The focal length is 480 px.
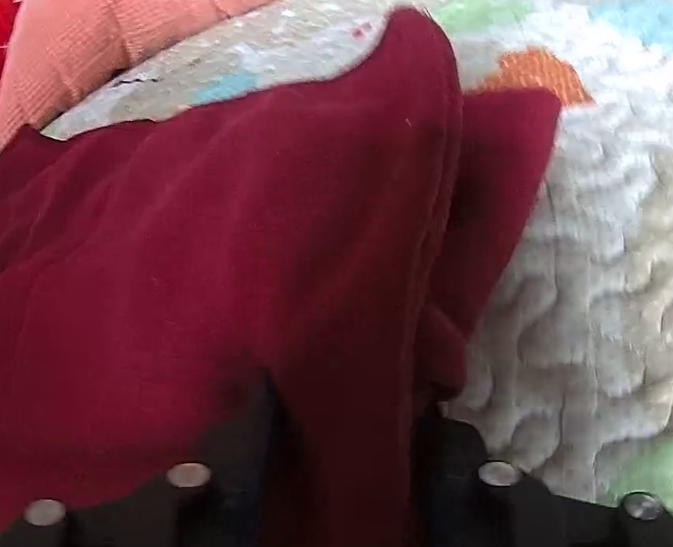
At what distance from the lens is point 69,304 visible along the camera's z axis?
0.178 meters

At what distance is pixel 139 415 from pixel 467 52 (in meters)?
0.234

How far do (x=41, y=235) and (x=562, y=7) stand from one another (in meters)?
0.327

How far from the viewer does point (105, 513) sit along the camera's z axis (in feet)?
0.233

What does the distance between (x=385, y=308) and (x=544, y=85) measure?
15.4 cm

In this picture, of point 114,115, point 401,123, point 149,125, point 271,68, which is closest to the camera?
point 401,123

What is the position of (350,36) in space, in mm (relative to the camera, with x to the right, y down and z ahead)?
(10, -168, 314)

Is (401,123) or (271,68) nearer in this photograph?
(401,123)

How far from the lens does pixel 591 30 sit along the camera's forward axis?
8.60 inches

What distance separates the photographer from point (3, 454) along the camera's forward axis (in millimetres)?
153

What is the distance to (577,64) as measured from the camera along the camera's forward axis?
0.665ft

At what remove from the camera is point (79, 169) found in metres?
0.247

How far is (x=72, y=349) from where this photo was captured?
165mm

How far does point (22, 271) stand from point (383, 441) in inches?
7.86

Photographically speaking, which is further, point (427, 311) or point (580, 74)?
point (580, 74)

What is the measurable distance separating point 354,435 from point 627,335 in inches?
3.36

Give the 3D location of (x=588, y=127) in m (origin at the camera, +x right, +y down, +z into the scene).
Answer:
(0.106, -0.060, 0.176)

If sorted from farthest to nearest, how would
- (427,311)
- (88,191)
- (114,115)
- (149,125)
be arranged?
(114,115) → (149,125) → (88,191) → (427,311)

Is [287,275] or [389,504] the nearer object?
[389,504]

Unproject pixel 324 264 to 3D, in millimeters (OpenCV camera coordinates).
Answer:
(-3, -3, 137)

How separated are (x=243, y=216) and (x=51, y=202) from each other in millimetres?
150

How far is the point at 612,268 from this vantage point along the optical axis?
13.7 centimetres

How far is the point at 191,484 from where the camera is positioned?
7.5 centimetres
